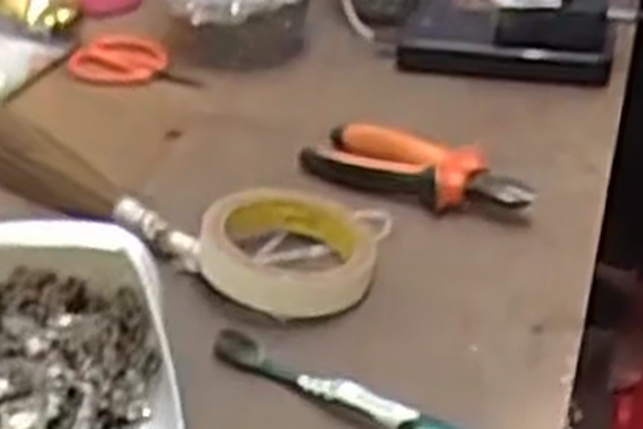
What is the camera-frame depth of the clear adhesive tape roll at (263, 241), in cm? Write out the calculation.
Opposite edges: (197, 254), (379, 254)
Physical size across the line of sight ≈ 10.4 cm
Size in the image = 379 - 197 = 182 px
Focal length ≈ 1200 px
Depth = focal length × physical size / size in the image = 1200 × 10.4 / 182 = 68.6 cm
